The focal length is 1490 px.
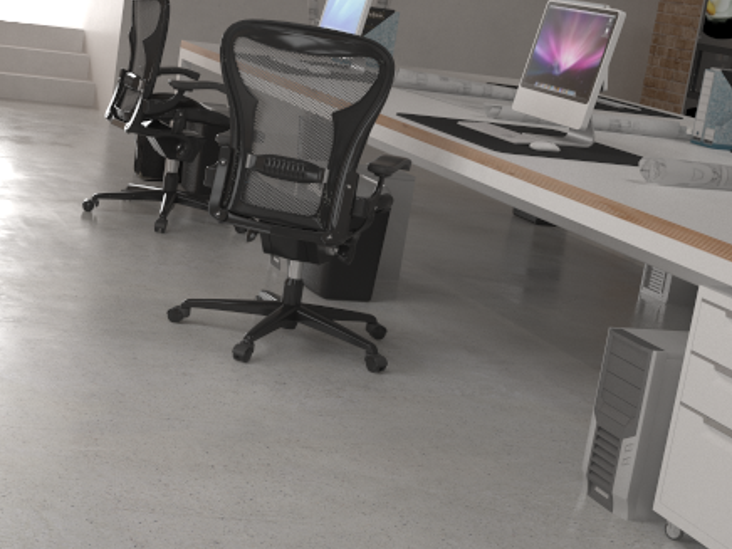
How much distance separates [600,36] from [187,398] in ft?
6.33

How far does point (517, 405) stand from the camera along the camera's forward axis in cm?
479

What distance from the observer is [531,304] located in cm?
634

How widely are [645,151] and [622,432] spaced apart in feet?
6.12

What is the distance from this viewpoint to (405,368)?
5.02 metres

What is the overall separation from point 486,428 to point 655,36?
26.1ft

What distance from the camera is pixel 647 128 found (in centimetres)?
616

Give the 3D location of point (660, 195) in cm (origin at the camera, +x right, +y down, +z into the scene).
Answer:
(83, -23, 432)

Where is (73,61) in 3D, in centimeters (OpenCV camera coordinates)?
(-219, -160, 1097)

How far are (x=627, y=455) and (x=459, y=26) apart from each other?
7.69 m

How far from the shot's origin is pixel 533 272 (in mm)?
7056

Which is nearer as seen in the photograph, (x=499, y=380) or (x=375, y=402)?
(x=375, y=402)

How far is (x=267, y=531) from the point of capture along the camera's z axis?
11.2ft

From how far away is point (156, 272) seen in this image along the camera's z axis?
5.82 meters

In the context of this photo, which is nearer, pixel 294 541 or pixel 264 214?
pixel 294 541

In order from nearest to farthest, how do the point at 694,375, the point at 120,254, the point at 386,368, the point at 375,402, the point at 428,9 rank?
the point at 694,375 < the point at 375,402 < the point at 386,368 < the point at 120,254 < the point at 428,9

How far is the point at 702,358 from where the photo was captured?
369cm

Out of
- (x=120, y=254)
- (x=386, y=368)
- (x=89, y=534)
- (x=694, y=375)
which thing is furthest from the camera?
(x=120, y=254)

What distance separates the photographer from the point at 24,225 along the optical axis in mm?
6300

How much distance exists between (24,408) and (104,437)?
274 mm

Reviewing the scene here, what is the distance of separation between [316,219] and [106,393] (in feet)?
3.09

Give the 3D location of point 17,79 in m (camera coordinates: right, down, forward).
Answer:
(-2.51, -1.41, 10.55)

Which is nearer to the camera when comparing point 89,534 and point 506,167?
point 89,534
